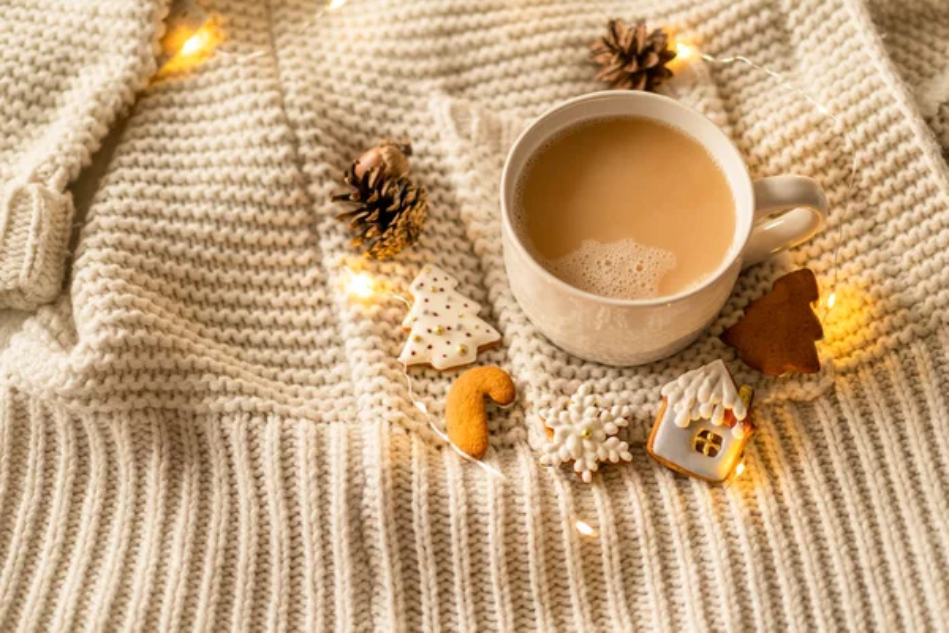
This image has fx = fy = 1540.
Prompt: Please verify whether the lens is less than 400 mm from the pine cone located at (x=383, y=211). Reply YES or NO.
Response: NO

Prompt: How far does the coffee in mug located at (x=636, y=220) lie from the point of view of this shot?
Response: 566 mm

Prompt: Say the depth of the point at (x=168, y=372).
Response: 584 mm

